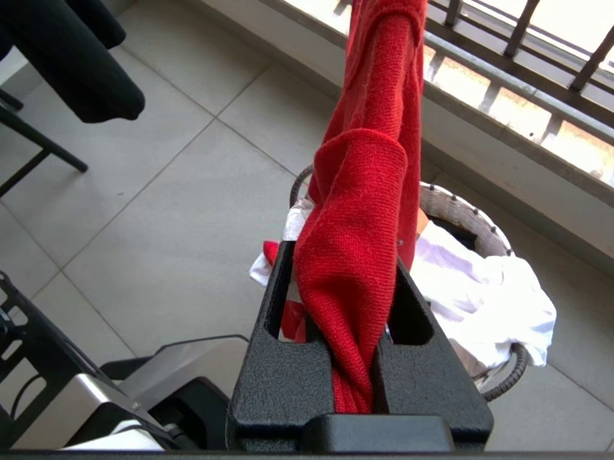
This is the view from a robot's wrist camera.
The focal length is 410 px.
From where this photo was taken, how far away is point [120, 413]?
[1] 33 centimeters
[2] 104 centimeters
[3] 48 centimeters
[4] 71 centimeters
3
farther from camera: point [75, 199] or point [449, 185]?
[1] point [75, 199]
[2] point [449, 185]
1
Is it the case that point [125, 99] is closer to the camera than point [561, 342]?
[1] No
[2] Yes
2
Between point [55, 20] and point [550, 402], which is further from where the shot was taken?
[1] point [550, 402]
[2] point [55, 20]
1
